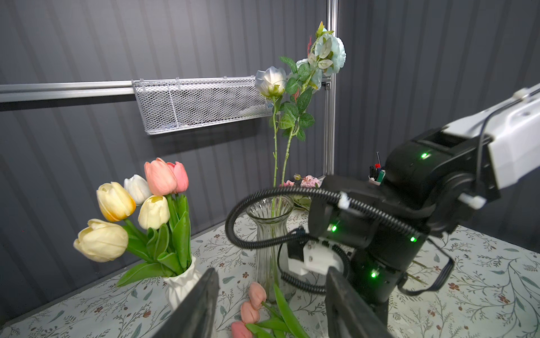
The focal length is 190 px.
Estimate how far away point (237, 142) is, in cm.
69.5
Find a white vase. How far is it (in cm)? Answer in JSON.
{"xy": [180, 284], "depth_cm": 29.3}
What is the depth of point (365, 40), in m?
0.732
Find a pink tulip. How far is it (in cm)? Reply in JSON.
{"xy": [160, 177], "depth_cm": 23.7}
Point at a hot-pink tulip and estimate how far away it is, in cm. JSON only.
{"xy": [177, 168], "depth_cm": 27.1}
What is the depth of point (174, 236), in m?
0.266
